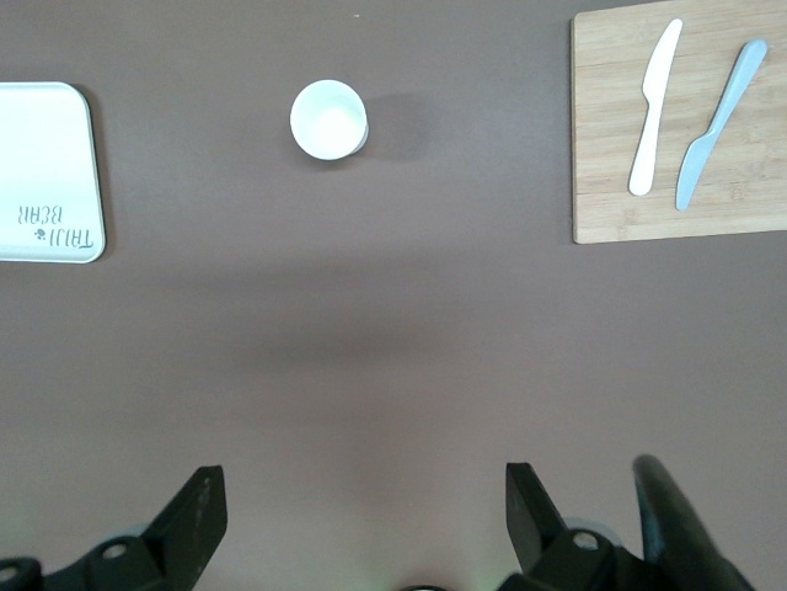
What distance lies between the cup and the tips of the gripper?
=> 432 millimetres
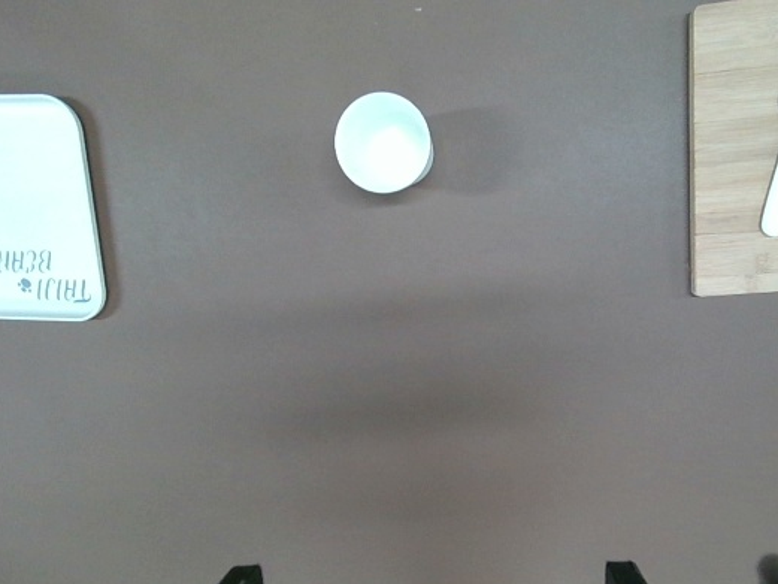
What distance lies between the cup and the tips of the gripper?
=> 414 millimetres
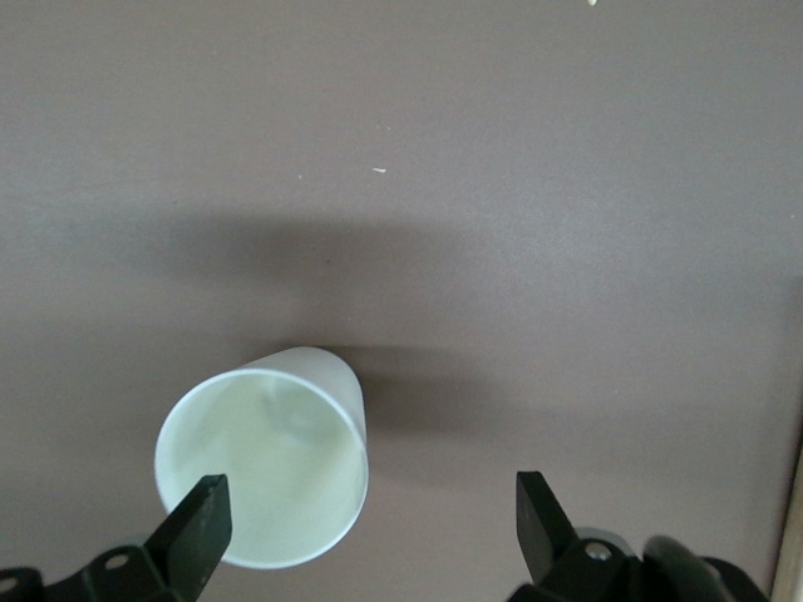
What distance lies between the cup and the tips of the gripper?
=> 106 millimetres
